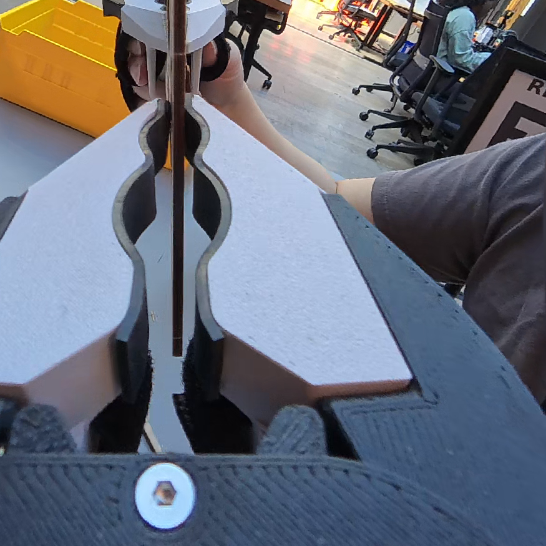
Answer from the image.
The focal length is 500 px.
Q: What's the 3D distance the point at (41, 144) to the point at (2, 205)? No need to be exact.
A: 51 centimetres
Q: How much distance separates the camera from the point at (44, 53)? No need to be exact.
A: 50 centimetres
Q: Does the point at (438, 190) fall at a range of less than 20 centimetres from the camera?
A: no
